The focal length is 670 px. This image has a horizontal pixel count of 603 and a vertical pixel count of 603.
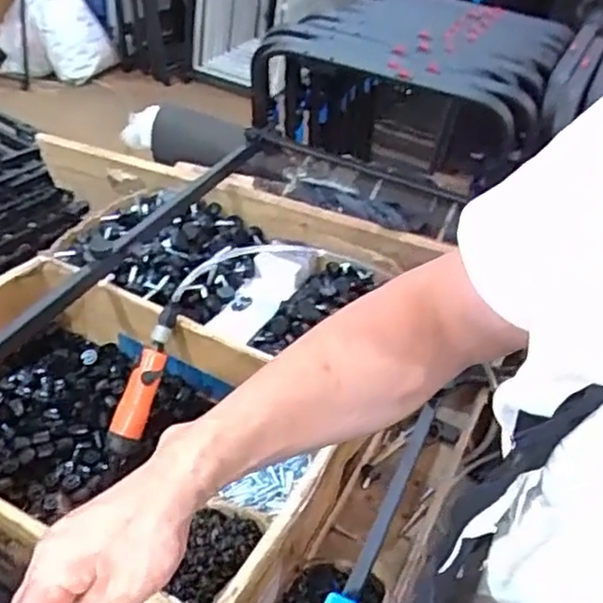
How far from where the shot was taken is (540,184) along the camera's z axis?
0.420 meters

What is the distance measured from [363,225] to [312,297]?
16.4 centimetres

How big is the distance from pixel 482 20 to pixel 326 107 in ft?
1.215

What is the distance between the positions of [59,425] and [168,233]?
348 millimetres

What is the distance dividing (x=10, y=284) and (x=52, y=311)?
0.129 meters

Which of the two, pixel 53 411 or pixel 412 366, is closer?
pixel 412 366

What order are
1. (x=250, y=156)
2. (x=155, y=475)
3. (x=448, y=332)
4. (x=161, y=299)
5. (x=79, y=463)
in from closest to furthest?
(x=155, y=475) → (x=448, y=332) → (x=79, y=463) → (x=161, y=299) → (x=250, y=156)

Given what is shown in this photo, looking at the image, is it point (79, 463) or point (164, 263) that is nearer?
point (79, 463)

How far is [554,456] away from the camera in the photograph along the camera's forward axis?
1.104ft

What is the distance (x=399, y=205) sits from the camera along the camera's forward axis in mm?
1168

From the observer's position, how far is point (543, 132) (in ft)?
3.844

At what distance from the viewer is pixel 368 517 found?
0.945 m

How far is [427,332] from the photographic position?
1.611 feet

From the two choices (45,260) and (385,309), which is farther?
(45,260)

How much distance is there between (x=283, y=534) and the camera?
69.0 centimetres

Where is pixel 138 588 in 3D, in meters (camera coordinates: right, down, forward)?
(-0.099, 0.173, 0.406)

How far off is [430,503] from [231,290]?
44.6cm

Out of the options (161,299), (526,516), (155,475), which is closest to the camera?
(526,516)

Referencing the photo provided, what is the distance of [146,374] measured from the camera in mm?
858

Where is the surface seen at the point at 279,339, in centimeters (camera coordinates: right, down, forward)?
(-3.2, 5.7, 100.3)

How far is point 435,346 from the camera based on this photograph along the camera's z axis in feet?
1.612

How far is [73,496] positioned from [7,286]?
29.7 cm

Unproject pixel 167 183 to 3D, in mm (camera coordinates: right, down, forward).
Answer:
(-241, -212, 1204)
